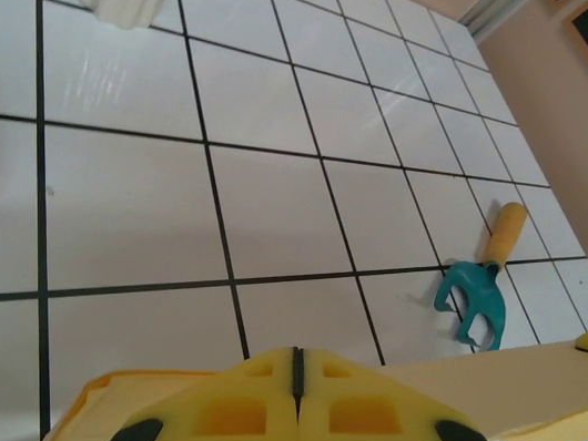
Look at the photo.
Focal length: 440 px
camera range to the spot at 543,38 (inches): 26
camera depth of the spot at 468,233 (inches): 17
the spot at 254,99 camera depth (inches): 14
